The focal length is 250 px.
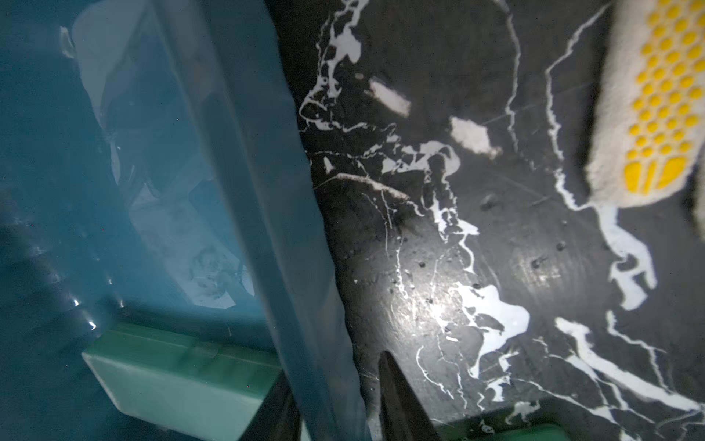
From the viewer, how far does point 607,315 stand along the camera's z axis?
0.107m

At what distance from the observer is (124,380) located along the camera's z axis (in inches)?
6.69

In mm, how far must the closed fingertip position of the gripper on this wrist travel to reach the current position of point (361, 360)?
65

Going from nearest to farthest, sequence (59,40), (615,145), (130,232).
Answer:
(615,145) < (59,40) < (130,232)

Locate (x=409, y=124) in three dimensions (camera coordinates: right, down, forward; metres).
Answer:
(0.027, -0.037, 0.100)

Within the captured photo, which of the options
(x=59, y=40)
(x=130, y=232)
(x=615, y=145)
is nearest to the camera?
(x=615, y=145)

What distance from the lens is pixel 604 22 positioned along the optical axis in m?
0.077

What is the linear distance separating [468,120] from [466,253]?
5.3cm

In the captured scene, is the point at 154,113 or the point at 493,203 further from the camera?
the point at 154,113

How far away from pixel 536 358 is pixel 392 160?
11.7 centimetres

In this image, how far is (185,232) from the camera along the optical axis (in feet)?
0.486

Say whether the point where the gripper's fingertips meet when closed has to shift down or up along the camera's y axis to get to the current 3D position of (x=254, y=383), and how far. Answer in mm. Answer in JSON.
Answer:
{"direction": "down", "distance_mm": 35}

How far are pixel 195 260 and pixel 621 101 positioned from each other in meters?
0.205

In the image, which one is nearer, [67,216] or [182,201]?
[182,201]

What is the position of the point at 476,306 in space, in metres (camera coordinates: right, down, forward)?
(0.066, 0.038, 0.121)

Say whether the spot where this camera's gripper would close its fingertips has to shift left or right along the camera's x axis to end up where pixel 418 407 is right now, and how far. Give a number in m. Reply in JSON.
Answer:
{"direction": "right", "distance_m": 0.020}

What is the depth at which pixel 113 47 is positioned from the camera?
11.7 centimetres

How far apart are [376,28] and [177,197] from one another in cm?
12.8

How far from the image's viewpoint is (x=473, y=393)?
0.141 metres

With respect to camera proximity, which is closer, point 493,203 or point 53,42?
point 493,203

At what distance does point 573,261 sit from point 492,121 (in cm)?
6.5

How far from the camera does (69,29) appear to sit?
4.71 inches

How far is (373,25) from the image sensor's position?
0.300 ft

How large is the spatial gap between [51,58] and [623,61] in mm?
247

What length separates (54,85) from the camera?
0.441ft

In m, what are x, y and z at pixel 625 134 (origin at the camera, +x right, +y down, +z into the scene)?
(0.094, -0.027, 0.082)

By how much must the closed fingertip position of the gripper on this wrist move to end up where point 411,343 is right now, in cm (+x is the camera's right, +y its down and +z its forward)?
(3.8, 1.3, 4.4)
